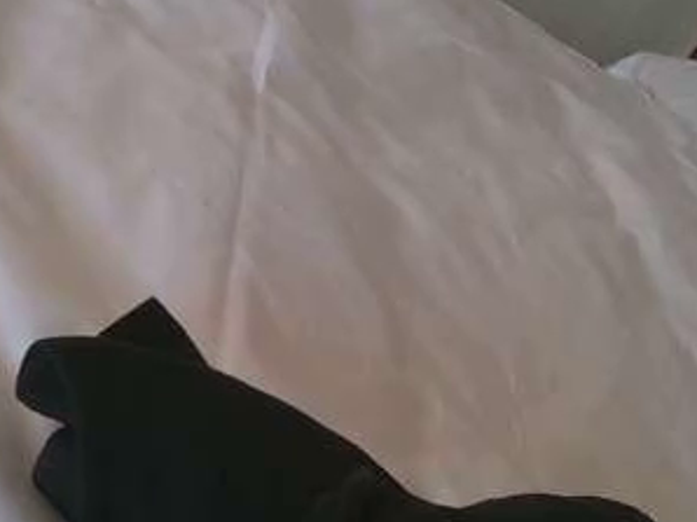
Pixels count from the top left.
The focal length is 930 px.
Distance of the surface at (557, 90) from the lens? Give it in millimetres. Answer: 1164 millimetres
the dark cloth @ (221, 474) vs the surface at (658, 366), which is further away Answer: The surface at (658, 366)
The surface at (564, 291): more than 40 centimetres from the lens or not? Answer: Yes
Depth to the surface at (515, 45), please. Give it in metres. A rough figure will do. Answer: 1.24 metres
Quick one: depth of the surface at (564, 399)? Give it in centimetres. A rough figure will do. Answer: 53 centimetres
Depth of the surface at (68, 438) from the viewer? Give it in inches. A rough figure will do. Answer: 10 inches
